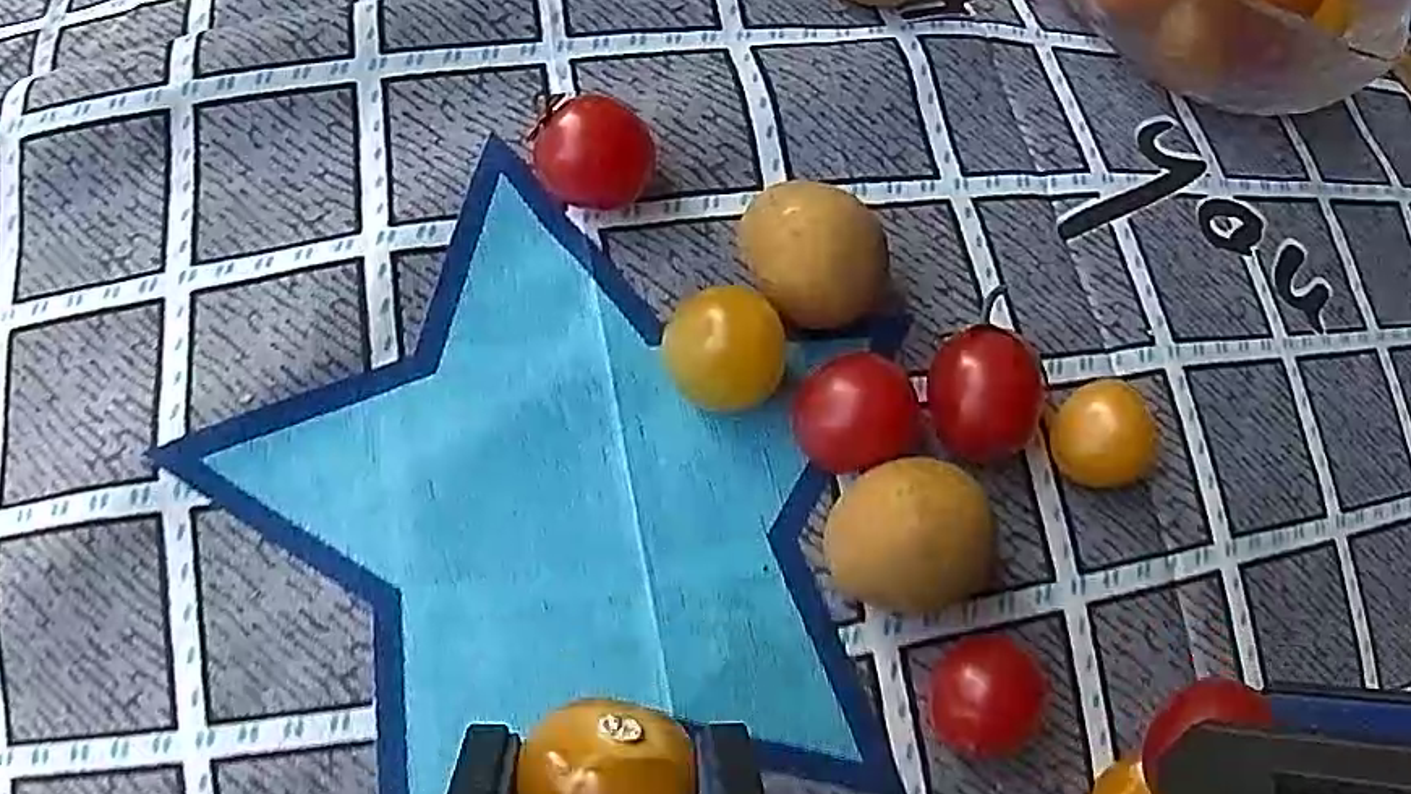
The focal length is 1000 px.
Does moving the yellow cherry tomato seen at <728, 337> leftward, as the camera sees it, eat into the gap between it and the red tomato seen at <988, 389>?
Answer:
no
If the red tomato seen at <988, 389> were moved slightly leftward in the frame, would it get farther from the yellow cherry tomato seen at <728, 337> in the image?
Answer:
no
